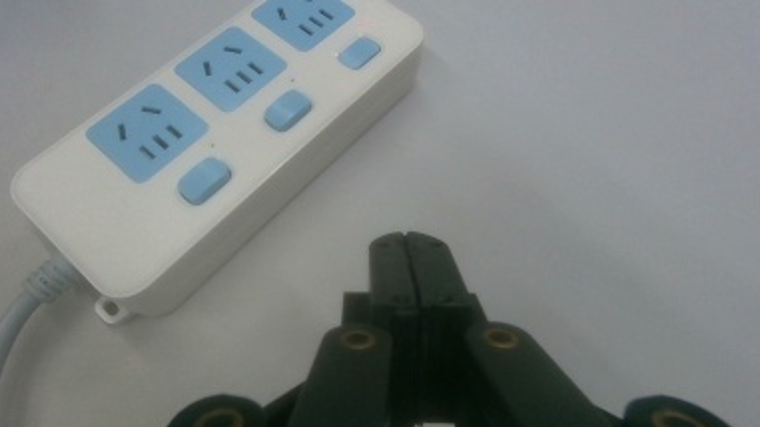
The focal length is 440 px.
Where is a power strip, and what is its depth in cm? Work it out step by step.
Location: (214, 128)
Endpoints: (176, 59), (285, 204)
Size in pixels = √((285 - 176)² + (204 - 59)²) = 181 px
Real size ≈ 7.4 cm
Depth = focal length · real size / size in pixels = 440 · 7.4 / 181 = 18.0 cm
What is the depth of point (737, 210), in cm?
19.4
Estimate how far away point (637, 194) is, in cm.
19.5
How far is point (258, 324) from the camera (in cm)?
16.7
